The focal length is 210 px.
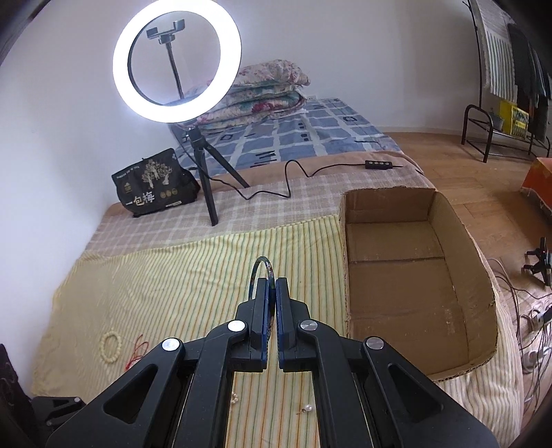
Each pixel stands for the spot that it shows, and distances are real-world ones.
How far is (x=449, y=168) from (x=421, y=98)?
2.368 ft

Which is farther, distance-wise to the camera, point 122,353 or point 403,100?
point 403,100

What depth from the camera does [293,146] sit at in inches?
26.80

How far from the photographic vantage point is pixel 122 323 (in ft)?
0.902

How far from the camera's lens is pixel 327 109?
3.338 feet

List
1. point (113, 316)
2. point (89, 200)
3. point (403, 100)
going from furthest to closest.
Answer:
point (403, 100) > point (89, 200) > point (113, 316)

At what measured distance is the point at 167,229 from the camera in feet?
1.459

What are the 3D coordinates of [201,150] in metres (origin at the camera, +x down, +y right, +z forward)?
(-0.157, -0.140, 0.389)

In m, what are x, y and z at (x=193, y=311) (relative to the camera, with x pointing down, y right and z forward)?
(0.120, -0.114, 0.277)

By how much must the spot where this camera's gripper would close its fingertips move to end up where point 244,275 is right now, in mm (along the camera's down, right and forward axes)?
(32, -41, 178)

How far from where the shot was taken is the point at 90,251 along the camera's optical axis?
1.499 ft

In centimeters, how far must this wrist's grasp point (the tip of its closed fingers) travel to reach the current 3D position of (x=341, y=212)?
17.3

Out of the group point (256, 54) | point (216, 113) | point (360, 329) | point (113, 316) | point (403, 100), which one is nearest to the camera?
point (360, 329)

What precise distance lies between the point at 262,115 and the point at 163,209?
0.769m

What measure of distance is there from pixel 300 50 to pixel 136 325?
1.658 meters

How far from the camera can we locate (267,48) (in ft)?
3.520

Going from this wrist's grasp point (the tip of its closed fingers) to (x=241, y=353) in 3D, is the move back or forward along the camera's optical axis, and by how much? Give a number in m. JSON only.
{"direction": "back", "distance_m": 0.061}

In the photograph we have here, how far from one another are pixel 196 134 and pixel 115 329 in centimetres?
40.1

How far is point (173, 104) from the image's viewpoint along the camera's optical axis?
1.037ft

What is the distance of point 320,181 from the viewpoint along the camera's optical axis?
1.466 feet

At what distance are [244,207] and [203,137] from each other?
17.0 cm

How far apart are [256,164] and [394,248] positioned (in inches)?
18.76

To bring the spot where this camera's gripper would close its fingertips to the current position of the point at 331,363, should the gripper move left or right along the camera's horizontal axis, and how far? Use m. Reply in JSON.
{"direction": "right", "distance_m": 0.018}

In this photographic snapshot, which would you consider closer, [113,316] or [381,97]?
[113,316]

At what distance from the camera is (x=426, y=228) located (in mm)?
274

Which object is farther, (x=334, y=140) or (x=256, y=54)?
(x=256, y=54)

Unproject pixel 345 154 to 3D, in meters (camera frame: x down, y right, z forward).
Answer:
(-0.197, 0.195, 0.516)
